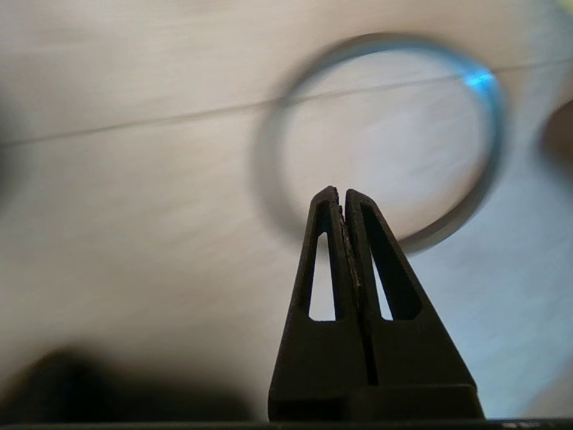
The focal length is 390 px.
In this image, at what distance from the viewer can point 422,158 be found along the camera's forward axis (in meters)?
0.397

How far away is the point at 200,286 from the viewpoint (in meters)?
0.495

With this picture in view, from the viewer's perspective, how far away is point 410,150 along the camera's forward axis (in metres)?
0.392

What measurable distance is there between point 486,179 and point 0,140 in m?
0.492

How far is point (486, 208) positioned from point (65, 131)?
1.491 ft

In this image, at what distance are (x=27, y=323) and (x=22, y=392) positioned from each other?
0.293 feet

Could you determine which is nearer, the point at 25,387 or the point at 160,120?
the point at 160,120

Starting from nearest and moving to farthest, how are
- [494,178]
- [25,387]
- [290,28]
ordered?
1. [290,28]
2. [494,178]
3. [25,387]

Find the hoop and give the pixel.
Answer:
(384, 137)

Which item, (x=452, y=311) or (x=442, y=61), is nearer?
(x=442, y=61)

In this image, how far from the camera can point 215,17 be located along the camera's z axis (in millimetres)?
311

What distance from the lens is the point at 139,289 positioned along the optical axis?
1.620 ft

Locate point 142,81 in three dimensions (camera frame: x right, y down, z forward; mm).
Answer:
(-125, -117, 344)

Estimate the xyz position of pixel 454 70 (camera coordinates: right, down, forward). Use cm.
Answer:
(15.5, -13.3, 34.2)

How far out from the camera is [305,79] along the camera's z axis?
0.346 m

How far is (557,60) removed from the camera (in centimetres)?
33.3

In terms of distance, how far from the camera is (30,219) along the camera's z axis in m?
0.424

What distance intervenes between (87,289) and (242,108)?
0.306 metres
